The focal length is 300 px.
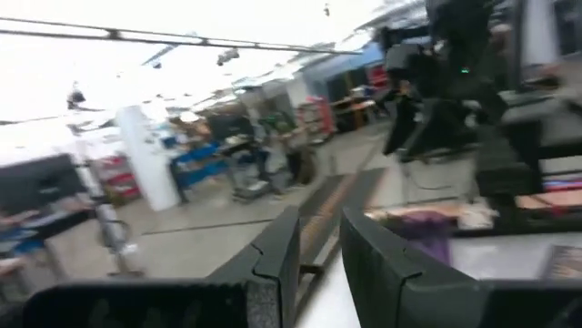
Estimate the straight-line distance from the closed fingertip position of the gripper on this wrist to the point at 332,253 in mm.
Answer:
754

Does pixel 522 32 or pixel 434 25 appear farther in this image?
pixel 522 32

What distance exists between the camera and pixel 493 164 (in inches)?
23.36

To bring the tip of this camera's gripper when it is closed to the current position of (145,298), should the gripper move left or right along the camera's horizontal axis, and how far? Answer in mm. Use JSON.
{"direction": "left", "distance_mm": 28}

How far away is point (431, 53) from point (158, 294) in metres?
0.414

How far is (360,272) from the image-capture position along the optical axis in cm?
7.9

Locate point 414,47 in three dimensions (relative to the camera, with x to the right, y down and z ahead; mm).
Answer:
(156, -154, 378)

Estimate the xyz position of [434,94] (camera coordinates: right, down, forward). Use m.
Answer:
(0.179, -0.092, 0.373)

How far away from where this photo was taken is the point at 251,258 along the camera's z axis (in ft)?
0.220

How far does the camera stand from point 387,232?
0.268 ft

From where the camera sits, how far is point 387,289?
0.205 ft

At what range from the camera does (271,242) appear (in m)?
0.075

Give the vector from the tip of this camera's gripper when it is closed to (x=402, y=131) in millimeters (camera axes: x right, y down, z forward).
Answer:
(140, -68, 295)

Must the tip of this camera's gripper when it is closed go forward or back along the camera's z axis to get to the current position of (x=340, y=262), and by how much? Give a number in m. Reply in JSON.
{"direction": "forward", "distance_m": 0.658}

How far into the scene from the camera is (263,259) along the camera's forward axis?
0.217 ft

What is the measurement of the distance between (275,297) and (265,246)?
27 millimetres

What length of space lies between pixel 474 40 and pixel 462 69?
3.9 centimetres

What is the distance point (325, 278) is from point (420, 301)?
2.367ft

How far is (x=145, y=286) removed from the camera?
35mm

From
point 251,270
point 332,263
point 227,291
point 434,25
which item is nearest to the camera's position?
point 227,291

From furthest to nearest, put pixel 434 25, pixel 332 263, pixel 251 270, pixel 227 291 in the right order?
pixel 332 263
pixel 434 25
pixel 251 270
pixel 227 291

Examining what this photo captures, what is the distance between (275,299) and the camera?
4.6 centimetres

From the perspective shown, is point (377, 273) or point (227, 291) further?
point (377, 273)

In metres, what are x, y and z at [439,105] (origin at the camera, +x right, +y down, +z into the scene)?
(0.186, -0.078, 0.372)

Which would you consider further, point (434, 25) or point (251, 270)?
point (434, 25)

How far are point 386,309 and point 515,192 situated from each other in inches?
27.49
